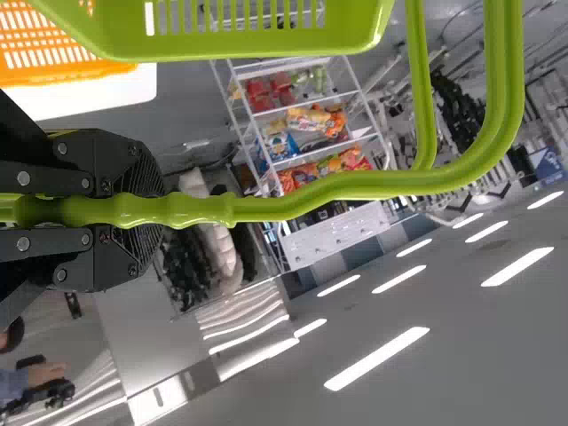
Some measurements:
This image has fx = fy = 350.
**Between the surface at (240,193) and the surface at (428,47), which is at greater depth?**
The surface at (240,193)

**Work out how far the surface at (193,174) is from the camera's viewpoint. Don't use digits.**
Three hundred sixty centimetres

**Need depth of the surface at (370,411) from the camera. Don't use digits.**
Two hundred sixty-four centimetres

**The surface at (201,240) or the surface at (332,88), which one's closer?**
The surface at (332,88)

